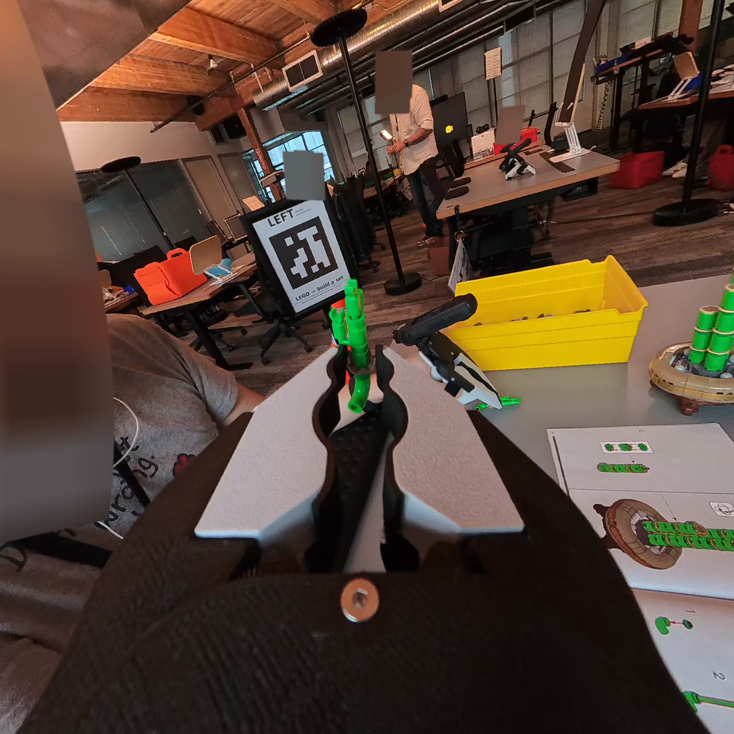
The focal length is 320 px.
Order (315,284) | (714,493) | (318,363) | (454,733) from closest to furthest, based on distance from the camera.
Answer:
(454,733), (318,363), (714,493), (315,284)

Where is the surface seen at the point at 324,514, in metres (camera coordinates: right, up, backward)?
(-0.010, -0.033, -0.071)

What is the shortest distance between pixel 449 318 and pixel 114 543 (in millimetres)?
463

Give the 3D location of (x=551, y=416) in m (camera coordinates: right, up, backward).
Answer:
(0.264, -0.073, -0.463)

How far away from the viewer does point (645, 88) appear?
4.02 m

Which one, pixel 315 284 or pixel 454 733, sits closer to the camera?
pixel 454 733

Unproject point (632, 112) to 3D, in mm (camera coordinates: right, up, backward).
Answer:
(3032, 2901, -3798)

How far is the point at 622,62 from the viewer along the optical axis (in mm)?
4203

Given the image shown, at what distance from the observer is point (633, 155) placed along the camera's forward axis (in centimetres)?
342.1

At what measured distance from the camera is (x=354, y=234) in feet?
11.13

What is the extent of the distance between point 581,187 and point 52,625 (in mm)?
2145

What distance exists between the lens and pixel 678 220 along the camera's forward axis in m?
2.46

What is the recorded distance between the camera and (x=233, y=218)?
4628mm

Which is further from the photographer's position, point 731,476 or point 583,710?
point 731,476

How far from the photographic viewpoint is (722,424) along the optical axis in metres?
0.38

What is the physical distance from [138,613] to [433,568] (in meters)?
0.05

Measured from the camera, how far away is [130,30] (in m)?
2.52

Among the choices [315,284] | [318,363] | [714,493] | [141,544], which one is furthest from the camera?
[315,284]

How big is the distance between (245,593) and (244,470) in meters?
0.03

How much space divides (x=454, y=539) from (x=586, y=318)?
52.4cm

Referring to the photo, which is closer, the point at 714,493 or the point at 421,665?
the point at 421,665

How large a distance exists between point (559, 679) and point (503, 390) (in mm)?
537

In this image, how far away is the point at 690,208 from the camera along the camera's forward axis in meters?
2.49
